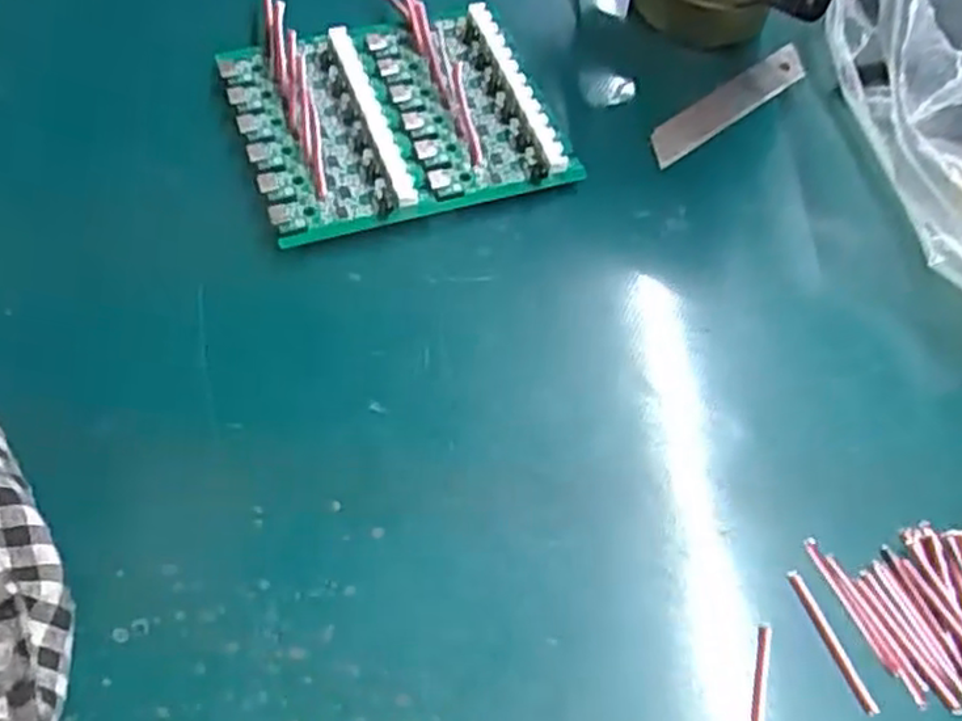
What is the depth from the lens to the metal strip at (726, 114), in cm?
36.7
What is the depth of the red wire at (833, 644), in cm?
26.7
